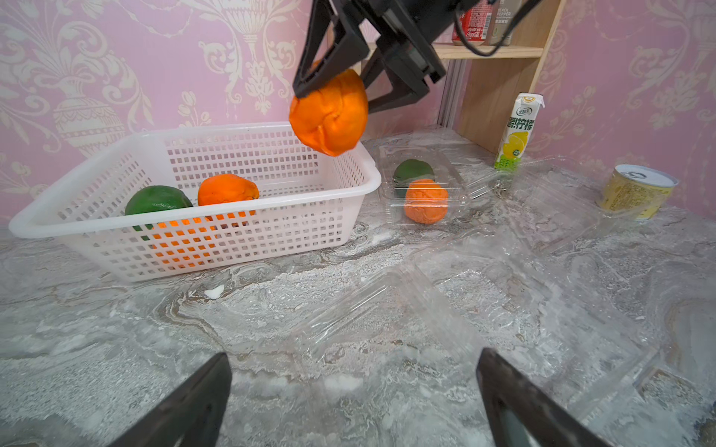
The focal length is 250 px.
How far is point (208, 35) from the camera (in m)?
0.446
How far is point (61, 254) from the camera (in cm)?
33.8
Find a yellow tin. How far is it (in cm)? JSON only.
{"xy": [635, 194], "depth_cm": 40.2}
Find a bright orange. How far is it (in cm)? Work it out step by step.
Location: (426, 199)
Opposite edges: (405, 199), (447, 203)
Size in pixels = sqrt((447 - 405)^2 + (203 - 199)^2) = 42 px
Physical size ≈ 6.1 cm
Depth = focal length * physical size / size in pixels = 250 * 6.1 / 42 = 36.3 cm
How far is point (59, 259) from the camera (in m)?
0.332
